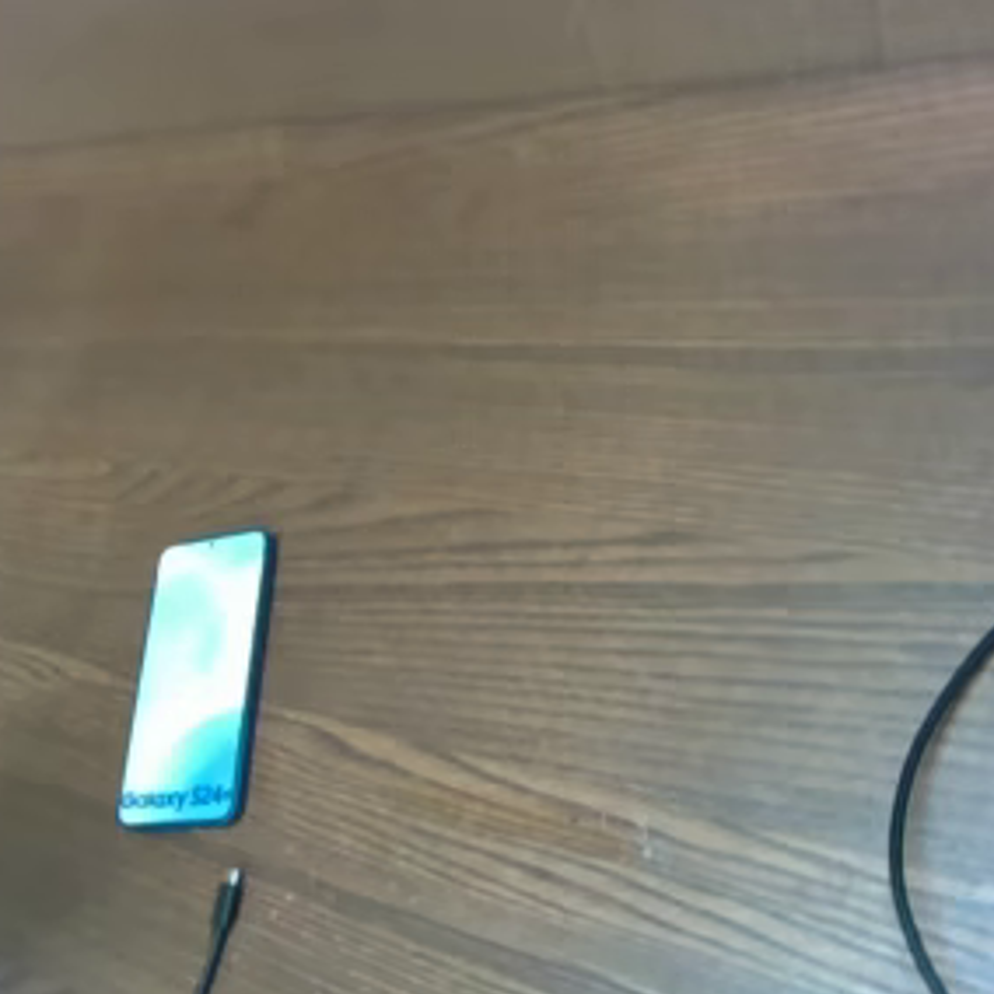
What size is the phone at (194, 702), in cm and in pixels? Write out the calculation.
Physical size: about 15.8 cm
Endpoints: (178, 827), (217, 535)
Apparent size = sqrt((217 - 178)^2 + (827 - 535)^2) = 295 px
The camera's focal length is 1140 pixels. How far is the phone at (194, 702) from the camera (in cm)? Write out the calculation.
Distance from the camera = focal length * physical size / apparent size = 1140 * 15.8 / 295 = 61.1 cm
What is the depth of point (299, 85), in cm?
70.8
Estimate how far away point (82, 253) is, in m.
0.796
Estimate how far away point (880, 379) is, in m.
0.484
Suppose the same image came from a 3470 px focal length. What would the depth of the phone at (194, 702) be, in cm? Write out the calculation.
Distance from the camera = focal length * physical size / apparent size = 3470 * 15.8 / 295 = 185.9 cm
